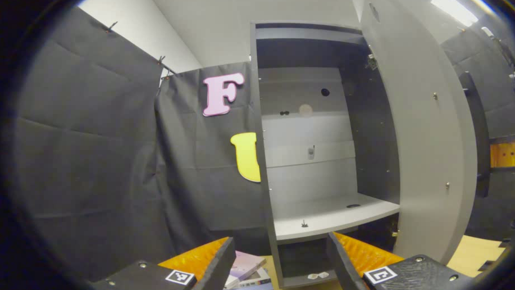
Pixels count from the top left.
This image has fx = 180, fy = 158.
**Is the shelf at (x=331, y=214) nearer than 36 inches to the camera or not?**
yes

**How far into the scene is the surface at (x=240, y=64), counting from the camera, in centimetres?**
124.3 centimetres

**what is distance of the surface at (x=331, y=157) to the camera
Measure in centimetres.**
68.0 centimetres

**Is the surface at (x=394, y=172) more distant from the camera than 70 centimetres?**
no

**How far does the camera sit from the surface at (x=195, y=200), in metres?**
0.963 metres

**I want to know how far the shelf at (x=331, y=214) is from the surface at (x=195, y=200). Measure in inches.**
30.7 inches

